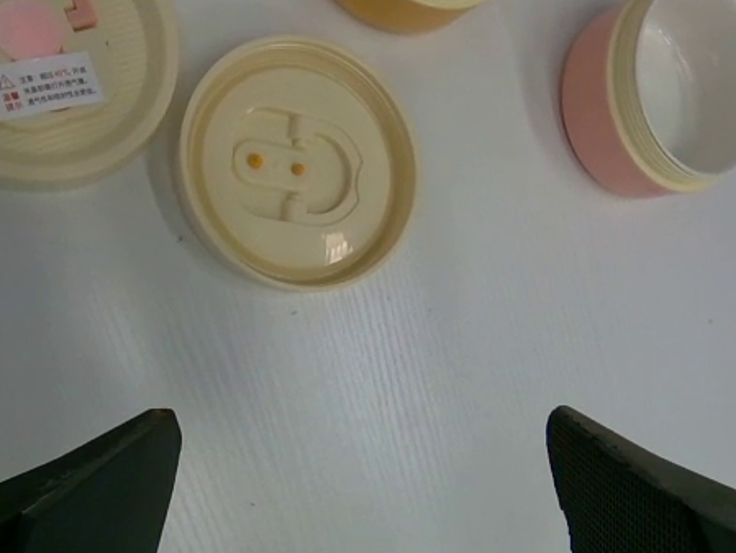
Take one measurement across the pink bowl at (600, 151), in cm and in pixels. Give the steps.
True size ≈ 9.8 cm
Edge pixels: (585, 28), (627, 195)
Size in pixels = √((627 - 585)² + (195 - 28)²) = 172 px
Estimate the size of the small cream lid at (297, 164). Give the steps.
True size ≈ 11.4 cm
Edge pixels: (297, 38), (297, 287)
Size in pixels = 287 - 38 = 249 px
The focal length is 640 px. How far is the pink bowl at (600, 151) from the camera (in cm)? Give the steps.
Depth = focal length × true size / size in pixels = 640 × 9.8 / 172 = 36.5 cm
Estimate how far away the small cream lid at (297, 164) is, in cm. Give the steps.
Depth = focal length × true size / size in pixels = 640 × 11.4 / 249 = 29.3 cm
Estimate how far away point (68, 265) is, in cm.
26.5
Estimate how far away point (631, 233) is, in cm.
40.1
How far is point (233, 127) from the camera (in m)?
0.285
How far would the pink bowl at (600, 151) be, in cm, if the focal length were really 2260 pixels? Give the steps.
Depth = focal length × true size / size in pixels = 2260 × 9.8 / 172 = 128.8 cm
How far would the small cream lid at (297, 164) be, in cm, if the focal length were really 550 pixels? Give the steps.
Depth = focal length × true size / size in pixels = 550 × 11.4 / 249 = 25.2 cm
